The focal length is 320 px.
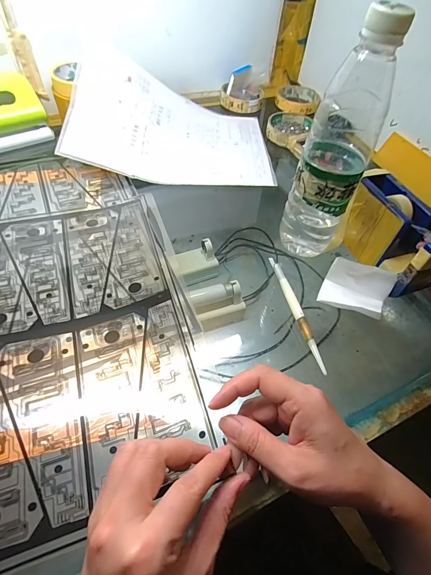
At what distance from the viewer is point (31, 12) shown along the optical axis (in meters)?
0.470

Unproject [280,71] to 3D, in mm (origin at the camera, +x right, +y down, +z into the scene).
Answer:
(142, -469, 713)

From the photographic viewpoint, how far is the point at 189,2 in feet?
1.809

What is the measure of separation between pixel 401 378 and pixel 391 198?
0.303 metres

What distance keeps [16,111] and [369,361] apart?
65.3 cm

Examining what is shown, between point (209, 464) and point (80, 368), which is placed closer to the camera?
point (209, 464)

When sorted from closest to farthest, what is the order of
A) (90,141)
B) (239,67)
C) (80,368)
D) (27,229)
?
1. (80,368)
2. (27,229)
3. (90,141)
4. (239,67)

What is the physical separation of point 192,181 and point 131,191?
91 millimetres

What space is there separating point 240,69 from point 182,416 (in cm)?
63.4

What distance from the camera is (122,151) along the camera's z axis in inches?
18.26

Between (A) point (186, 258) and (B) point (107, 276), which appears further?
(A) point (186, 258)

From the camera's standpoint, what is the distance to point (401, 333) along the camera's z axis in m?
0.539

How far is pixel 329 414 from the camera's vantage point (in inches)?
8.14

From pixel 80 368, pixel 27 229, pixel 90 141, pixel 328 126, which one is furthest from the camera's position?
pixel 90 141

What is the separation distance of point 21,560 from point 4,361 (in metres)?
0.149

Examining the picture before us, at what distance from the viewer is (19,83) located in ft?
1.596

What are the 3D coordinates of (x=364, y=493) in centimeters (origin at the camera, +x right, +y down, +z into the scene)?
(9.6, 13.3, 19.9)

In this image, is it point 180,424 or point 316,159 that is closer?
point 180,424

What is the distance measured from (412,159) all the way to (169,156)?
379 millimetres

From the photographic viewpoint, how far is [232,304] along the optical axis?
1.674 ft

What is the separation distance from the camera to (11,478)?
9.12 inches

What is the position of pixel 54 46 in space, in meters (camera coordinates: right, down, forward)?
(-0.242, -0.364, 0.506)

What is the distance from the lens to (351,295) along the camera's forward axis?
34.9 cm
